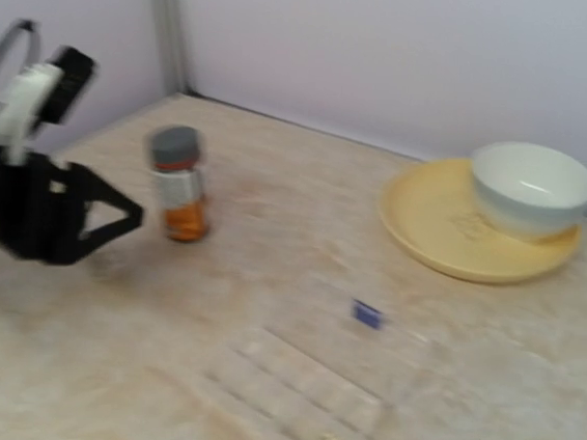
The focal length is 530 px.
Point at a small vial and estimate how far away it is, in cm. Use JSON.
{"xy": [173, 145], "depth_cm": 47.9}
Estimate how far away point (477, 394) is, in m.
0.355
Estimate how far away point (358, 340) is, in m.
0.409
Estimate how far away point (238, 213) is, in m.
0.572
